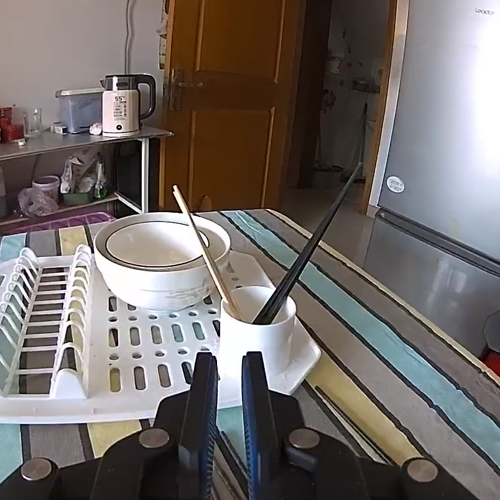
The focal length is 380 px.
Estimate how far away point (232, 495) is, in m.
0.241
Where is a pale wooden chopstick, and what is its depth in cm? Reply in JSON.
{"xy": [222, 285], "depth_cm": 35.0}
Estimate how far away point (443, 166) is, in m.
0.910
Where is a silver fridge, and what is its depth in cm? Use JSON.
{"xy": [484, 105], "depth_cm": 76.2}
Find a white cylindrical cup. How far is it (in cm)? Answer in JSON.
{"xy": [239, 338], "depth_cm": 32.6}
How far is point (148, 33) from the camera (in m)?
1.619
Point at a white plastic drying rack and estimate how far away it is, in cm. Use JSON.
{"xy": [35, 344], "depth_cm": 35.6}
